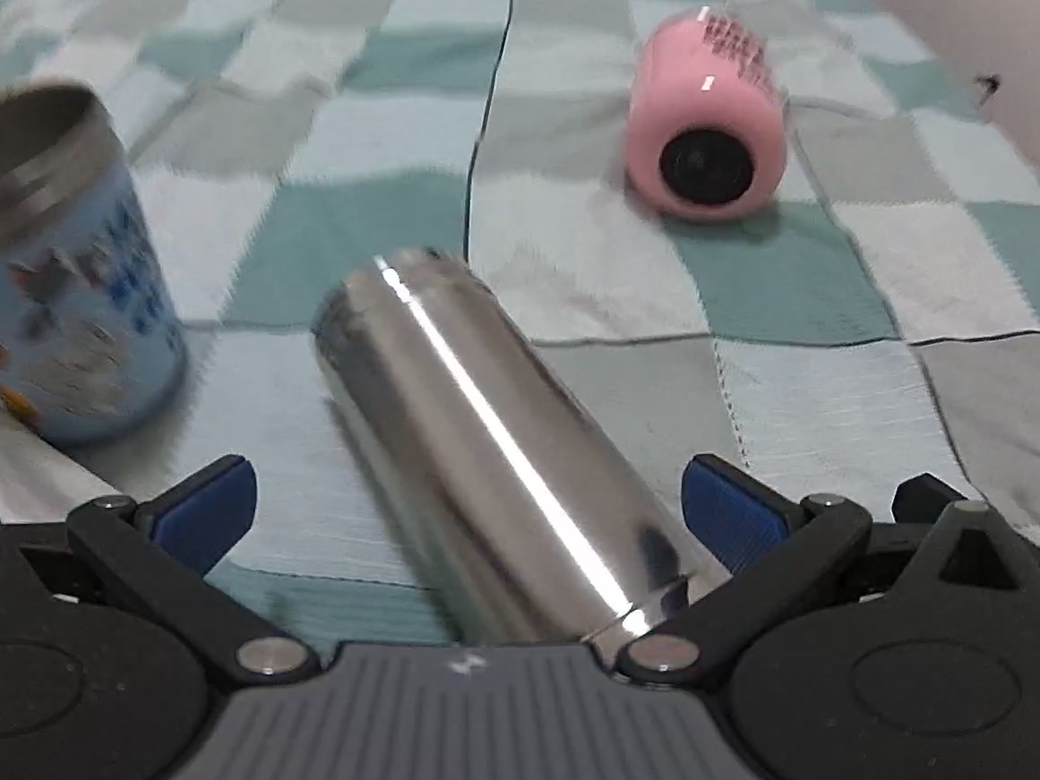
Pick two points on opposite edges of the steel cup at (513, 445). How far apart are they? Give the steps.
Actual span ≈ 6.1 cm
Edges: (401, 527), (576, 399)
Span in the image = √((576 − 401)² + (527 − 399)²) = 217 px
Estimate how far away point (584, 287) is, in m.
0.277
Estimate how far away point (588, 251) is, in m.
0.293
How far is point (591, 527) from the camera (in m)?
0.151
